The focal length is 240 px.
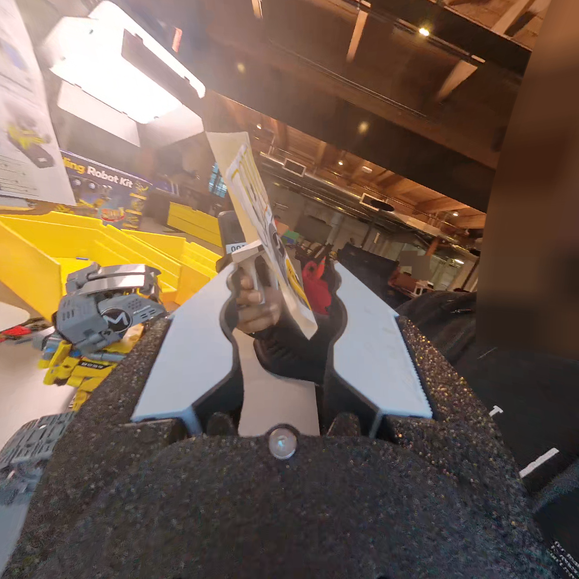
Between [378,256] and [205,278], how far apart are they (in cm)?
119.6

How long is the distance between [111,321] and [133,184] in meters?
0.660

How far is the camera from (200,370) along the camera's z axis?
0.072 m

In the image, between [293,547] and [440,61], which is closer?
[293,547]

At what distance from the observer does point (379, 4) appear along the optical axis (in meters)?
2.103

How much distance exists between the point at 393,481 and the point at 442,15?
339.2 centimetres

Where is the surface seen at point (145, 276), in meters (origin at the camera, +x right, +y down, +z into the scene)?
(-0.129, -0.011, 0.218)

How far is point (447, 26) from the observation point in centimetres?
211.2

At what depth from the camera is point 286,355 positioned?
1.650ft

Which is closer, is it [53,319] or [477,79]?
[53,319]

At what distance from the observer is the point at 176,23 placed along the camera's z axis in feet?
10.864

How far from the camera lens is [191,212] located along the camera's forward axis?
1.071 m

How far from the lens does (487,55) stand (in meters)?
2.165

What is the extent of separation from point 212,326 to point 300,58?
14.676 feet

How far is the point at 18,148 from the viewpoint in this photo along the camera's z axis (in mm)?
300

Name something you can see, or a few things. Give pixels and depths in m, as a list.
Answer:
- instruction sheet (21, 125): 0.310 m
- sticker sheet (260, 219): 0.193 m
- kit box (106, 188): 0.628 m

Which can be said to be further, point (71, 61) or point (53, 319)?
point (71, 61)

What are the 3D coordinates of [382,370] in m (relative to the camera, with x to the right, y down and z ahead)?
(0.028, 0.024, 0.073)
